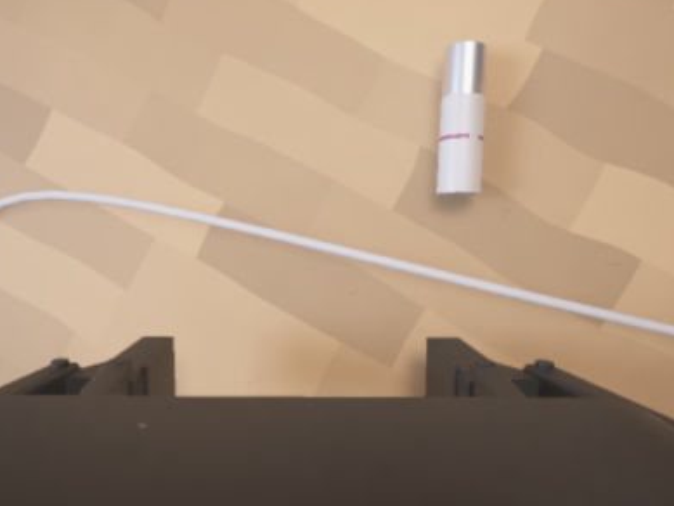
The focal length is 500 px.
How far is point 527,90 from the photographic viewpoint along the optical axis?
184 mm

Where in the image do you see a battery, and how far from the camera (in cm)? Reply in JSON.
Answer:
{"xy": [461, 118], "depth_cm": 17.2}

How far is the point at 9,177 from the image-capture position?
197 millimetres

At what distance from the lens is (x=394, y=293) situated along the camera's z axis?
18.8 centimetres

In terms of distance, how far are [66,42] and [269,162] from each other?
0.321 feet

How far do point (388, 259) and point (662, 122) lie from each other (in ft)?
0.34

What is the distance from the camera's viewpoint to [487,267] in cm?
18.6

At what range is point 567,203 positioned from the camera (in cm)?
18.4

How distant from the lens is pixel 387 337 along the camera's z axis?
0.618 ft

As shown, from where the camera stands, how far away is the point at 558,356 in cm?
18.5

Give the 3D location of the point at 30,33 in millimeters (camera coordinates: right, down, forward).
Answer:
(-126, -90, 196)

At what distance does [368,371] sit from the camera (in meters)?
0.19

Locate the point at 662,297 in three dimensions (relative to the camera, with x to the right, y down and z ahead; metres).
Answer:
(0.110, 0.015, 0.182)
